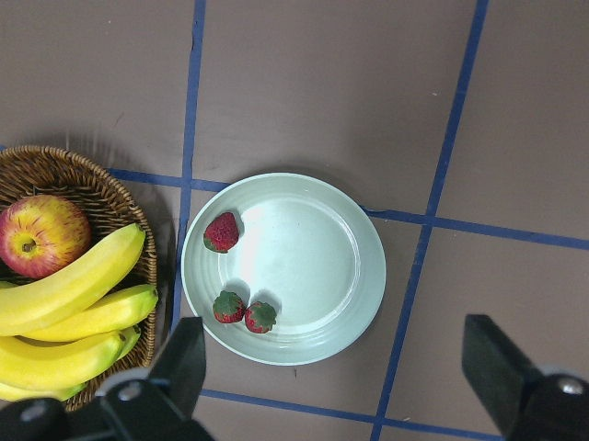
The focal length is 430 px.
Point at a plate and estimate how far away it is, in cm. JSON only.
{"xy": [307, 256], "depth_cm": 42.5}
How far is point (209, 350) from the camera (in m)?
0.468
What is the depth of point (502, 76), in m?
0.375
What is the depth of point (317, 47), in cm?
37.7
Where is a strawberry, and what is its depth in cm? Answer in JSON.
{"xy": [260, 314], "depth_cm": 42.1}
